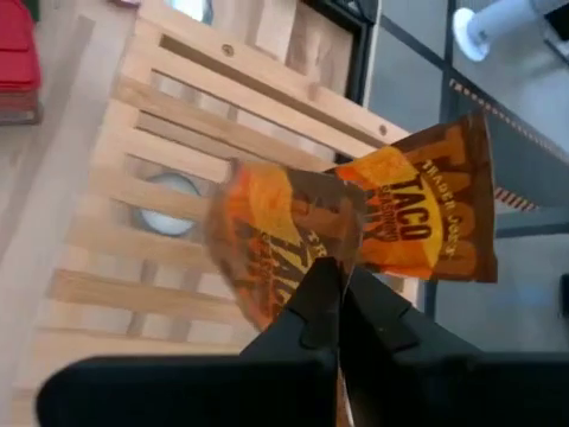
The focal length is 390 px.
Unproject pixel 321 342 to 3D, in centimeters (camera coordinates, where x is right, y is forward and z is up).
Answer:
(0.6, 6.2, -2.1)

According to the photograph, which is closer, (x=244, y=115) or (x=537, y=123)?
(x=244, y=115)

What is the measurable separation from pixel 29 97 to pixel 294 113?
195 millimetres

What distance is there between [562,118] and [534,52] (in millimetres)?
463

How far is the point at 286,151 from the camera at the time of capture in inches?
10.30

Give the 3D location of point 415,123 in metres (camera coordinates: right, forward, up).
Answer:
(0.567, 1.655, 0.387)

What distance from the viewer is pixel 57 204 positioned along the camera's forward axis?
1.111 ft

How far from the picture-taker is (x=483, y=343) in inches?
69.26

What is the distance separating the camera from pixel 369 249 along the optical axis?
0.227 metres

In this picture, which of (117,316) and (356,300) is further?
(117,316)

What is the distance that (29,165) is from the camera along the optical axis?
33.2 centimetres

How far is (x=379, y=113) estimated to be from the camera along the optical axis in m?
1.560

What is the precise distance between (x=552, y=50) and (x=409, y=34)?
1.434 metres

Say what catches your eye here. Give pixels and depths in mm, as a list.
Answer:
- orange packet (279, 243): 131 mm

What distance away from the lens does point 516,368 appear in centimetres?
3.4

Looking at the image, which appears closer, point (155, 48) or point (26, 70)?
point (155, 48)

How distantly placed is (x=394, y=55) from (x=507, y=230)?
86.7 cm

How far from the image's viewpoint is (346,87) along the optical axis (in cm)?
53.1
